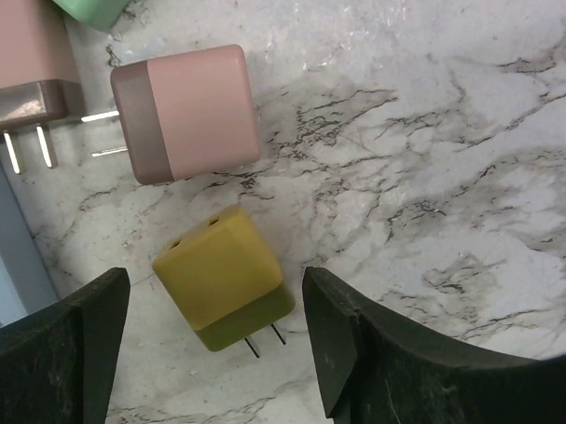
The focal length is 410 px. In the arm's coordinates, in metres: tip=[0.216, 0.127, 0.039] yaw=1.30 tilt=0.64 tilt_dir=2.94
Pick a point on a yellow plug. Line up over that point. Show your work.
Yellow plug: at (216, 269)
Where the gripper would land: (217, 274)
Gap right in the picture ≈ 0.000 m
Gap up in the picture ≈ 0.002 m
Picture right, in the arm's axes = (cos(yaw), sin(yaw)) = (cos(1.30), sin(1.30)) = (0.267, 0.964)
Picture up, in the arm's axes = (-sin(yaw), cos(yaw)) = (-0.964, 0.267)
Move = gap right × picture right + gap up × picture up = 0.000 × (0.267, 0.964) + 0.002 × (-0.964, 0.267) = (-0.002, 0.001) m
Target = tip + move = (0.216, 0.127) + (-0.002, 0.001) = (0.214, 0.128) m
Length of the move = √((-0.002)² + 0.001²) = 0.002 m
Already lined up (within 0.02 m)? 0.002 < 0.02, so yes
